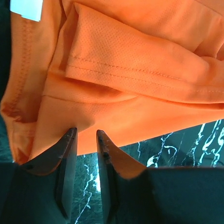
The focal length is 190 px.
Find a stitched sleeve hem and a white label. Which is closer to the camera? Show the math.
Stitched sleeve hem: at (146, 76), depth ≈ 14.7 cm
White label: at (26, 3), depth ≈ 11.7 cm
Compare the depths: 11.7 < 14.7
Closer to the camera: white label
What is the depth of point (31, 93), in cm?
14.5
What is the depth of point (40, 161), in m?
0.08
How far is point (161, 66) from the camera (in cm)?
14.9
